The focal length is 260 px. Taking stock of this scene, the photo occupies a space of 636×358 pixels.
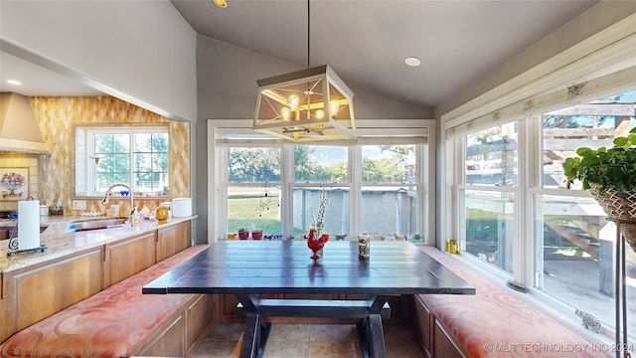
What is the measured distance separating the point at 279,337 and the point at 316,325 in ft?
1.25

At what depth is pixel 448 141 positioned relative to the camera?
117 inches

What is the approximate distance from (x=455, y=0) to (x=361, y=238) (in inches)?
69.2

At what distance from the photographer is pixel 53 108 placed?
134 inches

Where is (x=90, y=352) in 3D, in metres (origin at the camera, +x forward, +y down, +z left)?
(1.39, 0.91, 1.19)

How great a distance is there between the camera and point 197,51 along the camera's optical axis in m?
3.34

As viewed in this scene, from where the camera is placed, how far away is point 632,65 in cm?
126

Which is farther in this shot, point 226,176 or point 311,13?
point 226,176

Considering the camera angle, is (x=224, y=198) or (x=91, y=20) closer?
(x=91, y=20)

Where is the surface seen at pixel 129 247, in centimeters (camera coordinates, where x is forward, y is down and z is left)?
(236, 61, 168)

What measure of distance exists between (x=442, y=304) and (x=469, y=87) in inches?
76.1

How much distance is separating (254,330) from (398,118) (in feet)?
8.89

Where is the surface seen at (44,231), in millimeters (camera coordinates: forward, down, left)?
(2512, 495, 2598)

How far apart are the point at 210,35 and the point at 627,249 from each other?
4103 mm

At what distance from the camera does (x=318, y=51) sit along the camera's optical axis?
9.05 ft

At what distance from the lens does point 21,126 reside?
324cm

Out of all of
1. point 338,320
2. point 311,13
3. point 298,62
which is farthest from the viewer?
point 298,62

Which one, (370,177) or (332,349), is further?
(370,177)

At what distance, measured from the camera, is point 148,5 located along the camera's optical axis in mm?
2439

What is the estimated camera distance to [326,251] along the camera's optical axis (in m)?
2.36

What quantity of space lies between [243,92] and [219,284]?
2466 mm

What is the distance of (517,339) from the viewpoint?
1.41 meters

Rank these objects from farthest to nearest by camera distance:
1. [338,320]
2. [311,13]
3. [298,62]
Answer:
[298,62] → [338,320] → [311,13]
